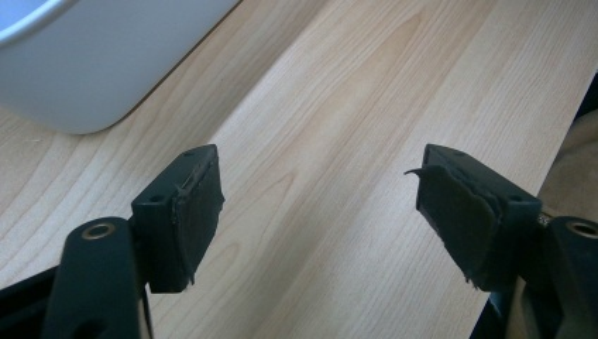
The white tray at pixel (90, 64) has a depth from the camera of 12.6 cm.
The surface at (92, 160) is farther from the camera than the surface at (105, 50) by 3.8 cm.
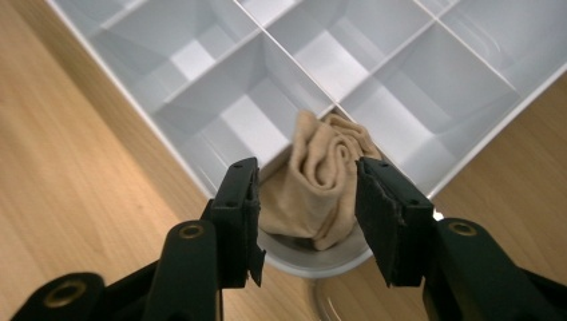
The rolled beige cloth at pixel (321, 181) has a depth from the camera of 13.2 cm.
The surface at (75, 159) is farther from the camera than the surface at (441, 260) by 15.2 cm.
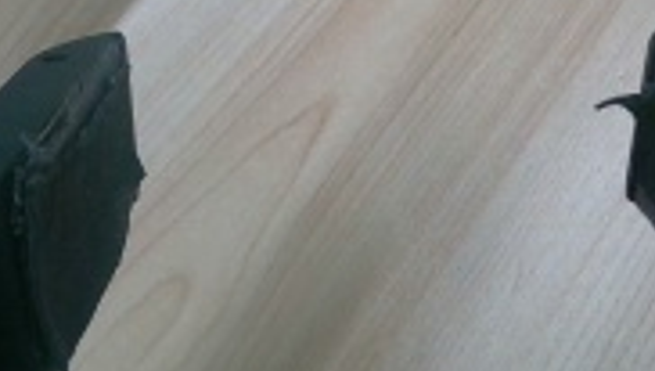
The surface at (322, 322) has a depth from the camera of 16.9 cm.
